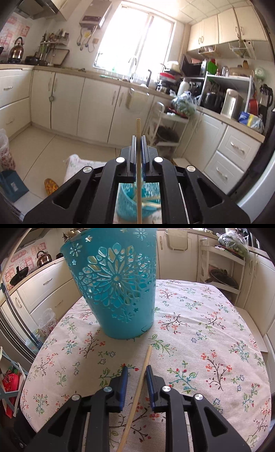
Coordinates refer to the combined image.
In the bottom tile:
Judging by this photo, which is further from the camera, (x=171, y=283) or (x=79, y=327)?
(x=171, y=283)

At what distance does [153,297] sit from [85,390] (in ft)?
0.526

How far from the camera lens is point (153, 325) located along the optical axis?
0.179 metres

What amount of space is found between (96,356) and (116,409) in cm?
10.3

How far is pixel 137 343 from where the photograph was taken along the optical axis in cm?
16.0

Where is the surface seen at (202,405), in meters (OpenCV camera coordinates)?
(0.046, 0.044, 0.056)

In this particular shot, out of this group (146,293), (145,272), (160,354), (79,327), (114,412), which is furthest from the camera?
(79,327)

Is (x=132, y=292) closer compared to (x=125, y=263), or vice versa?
(x=125, y=263)

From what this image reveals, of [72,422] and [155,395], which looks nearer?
[72,422]

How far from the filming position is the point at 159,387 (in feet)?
0.271

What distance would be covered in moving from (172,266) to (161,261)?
109mm

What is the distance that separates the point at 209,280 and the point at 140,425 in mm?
842

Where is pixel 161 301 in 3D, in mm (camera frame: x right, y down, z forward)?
(54, -95, 226)

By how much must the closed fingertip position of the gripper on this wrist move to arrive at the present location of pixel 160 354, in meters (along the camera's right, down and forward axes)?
(0.030, -0.021, 0.012)

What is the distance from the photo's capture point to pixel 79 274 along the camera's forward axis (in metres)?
0.082

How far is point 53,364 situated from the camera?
150 millimetres

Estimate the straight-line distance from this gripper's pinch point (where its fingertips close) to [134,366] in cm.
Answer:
1.0

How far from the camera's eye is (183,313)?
0.191 meters

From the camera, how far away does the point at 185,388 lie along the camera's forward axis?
0.347 ft

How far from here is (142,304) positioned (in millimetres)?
129

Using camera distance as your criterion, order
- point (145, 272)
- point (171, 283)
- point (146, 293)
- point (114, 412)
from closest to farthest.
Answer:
point (114, 412) < point (145, 272) < point (146, 293) < point (171, 283)

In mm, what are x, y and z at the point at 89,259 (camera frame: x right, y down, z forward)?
(-44, -76, 66)

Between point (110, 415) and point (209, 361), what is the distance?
14.4 centimetres

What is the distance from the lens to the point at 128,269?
0.277 feet

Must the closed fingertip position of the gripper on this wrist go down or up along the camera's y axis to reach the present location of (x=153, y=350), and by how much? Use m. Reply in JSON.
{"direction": "up", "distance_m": 0.027}

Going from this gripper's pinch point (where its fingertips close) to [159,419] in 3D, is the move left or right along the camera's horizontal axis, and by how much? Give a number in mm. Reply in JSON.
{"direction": "right", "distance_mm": 22}

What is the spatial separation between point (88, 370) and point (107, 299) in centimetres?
10.1
